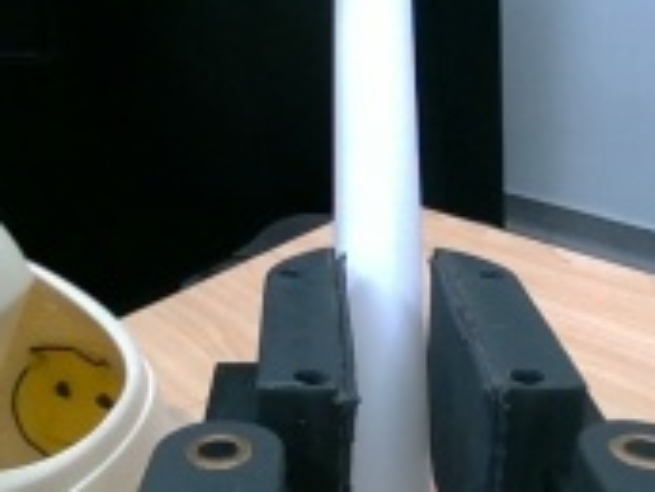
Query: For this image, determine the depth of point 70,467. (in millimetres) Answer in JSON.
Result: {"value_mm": 236}
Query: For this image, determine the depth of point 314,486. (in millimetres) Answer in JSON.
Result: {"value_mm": 73}
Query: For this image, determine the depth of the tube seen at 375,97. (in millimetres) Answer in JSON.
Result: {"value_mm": 99}
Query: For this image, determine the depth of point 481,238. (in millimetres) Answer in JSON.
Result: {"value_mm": 667}
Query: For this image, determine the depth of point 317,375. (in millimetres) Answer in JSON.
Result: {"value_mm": 72}
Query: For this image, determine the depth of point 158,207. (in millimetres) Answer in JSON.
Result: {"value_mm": 1685}
